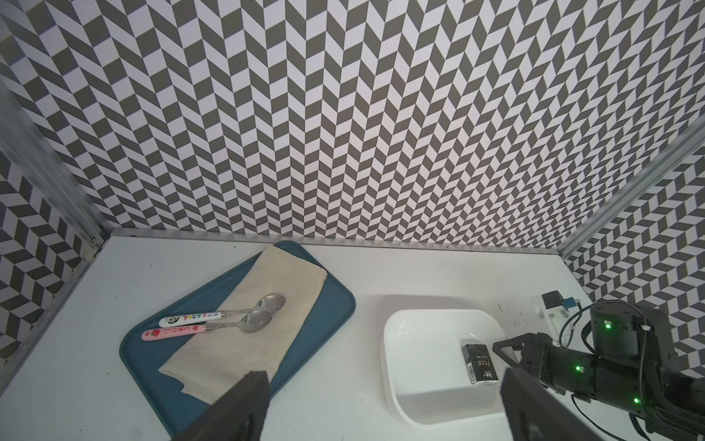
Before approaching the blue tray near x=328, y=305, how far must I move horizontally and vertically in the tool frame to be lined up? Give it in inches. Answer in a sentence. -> The in-plane displacement from the gripper axis to the blue tray near x=328, y=305 amounts to 2.8 in to the left and 10.3 in down.
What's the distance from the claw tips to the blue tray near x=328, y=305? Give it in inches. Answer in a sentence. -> Measured from the fingertips, the blue tray near x=328, y=305 is 16.3 in away.
